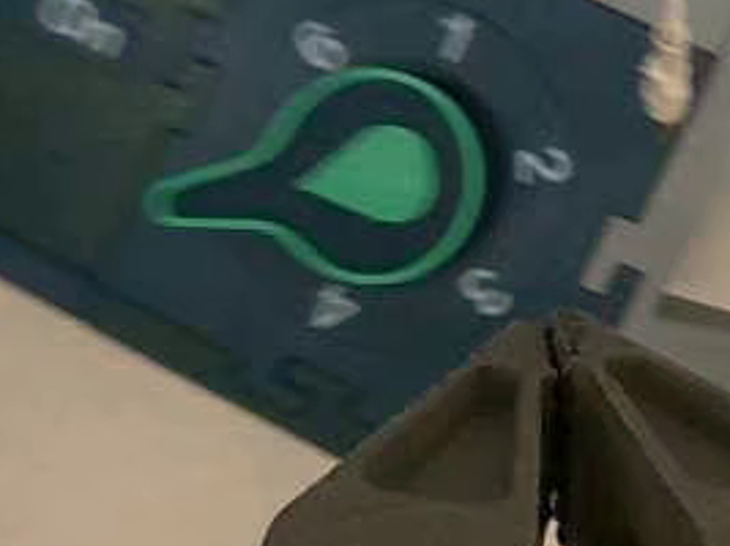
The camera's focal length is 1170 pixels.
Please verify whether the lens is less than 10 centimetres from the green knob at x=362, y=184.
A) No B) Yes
A
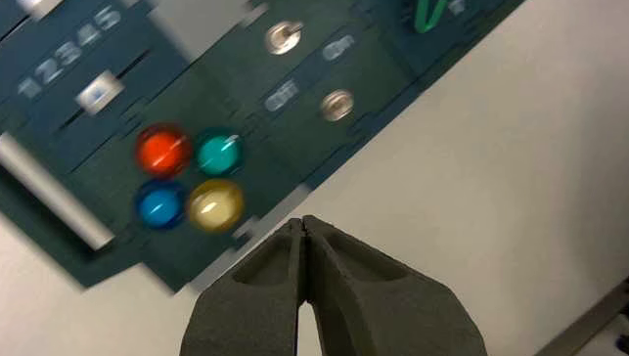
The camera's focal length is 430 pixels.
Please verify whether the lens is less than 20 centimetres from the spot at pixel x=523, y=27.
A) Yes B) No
B
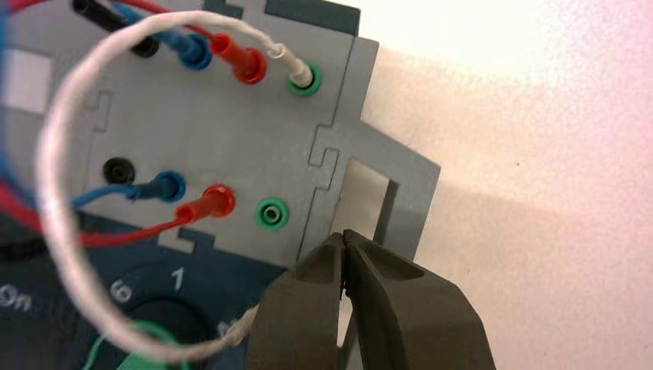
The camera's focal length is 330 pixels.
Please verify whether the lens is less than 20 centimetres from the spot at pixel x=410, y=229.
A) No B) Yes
B
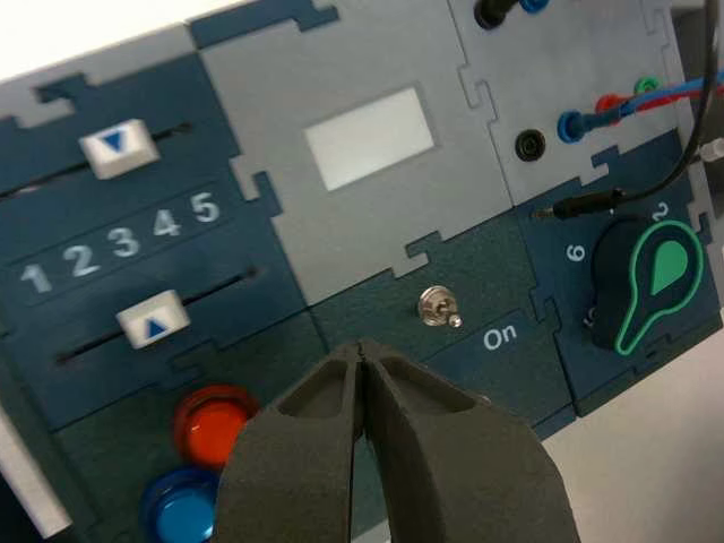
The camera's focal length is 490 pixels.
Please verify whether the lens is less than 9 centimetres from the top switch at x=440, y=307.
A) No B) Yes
A
